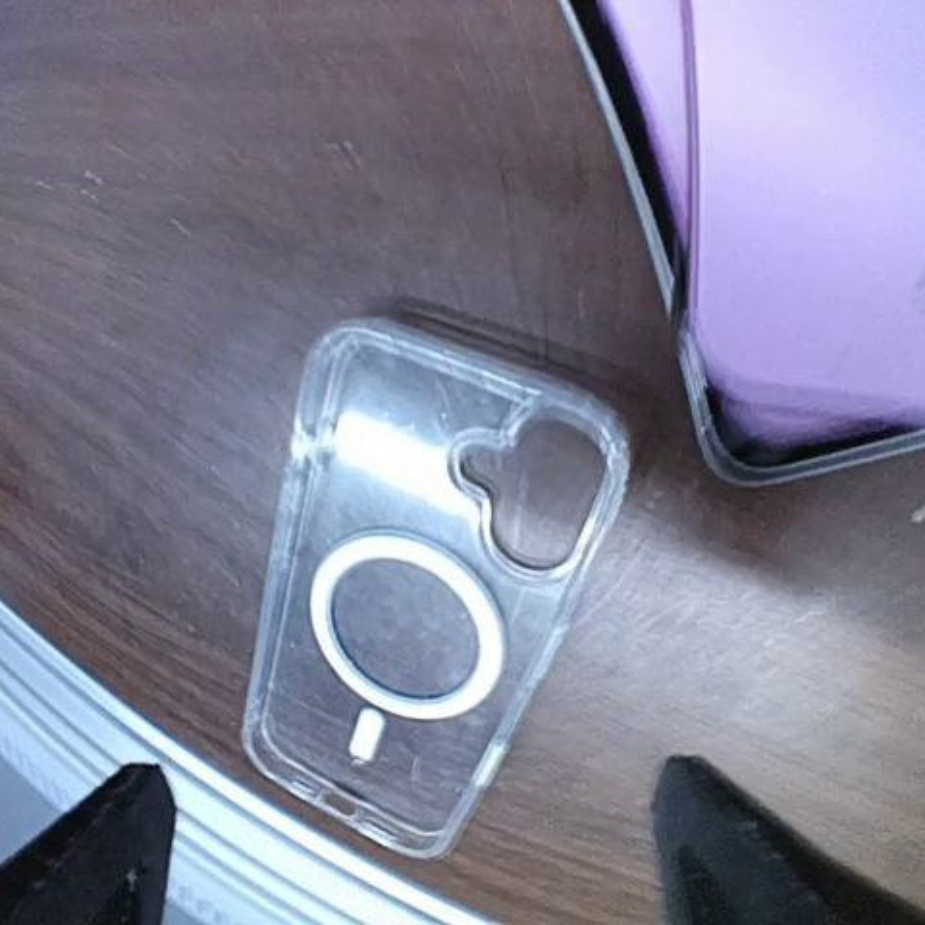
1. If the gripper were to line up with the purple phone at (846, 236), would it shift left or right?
Right
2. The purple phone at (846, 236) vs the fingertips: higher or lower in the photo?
Higher
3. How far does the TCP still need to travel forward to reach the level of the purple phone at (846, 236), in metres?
Around 0.020 metres
